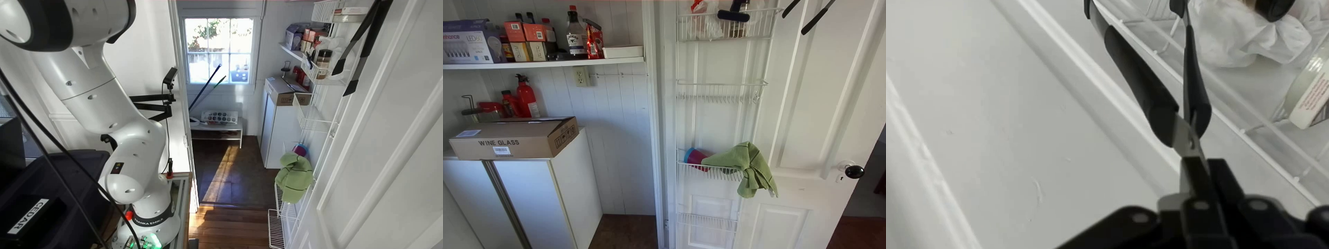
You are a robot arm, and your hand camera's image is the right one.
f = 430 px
How far away from the viewer does the plastic bag at (1241, 37) sit?
Answer:
Around 47.1 cm.
distance from the plastic bag at (1241, 37) to the spot at (1286, 196)?
Answer:
Around 19.3 cm.
Q: distance between the spot at (950, 165) and the spot at (1172, 56)?
Answer:
Around 27.5 cm.
Need depth of the spot at (970, 63) from the camera.
Answer:
Around 38.4 cm.
Which one is deeper in the image, the spot at (1172, 56) or the spot at (1025, 231)?
Answer:
The spot at (1172, 56).
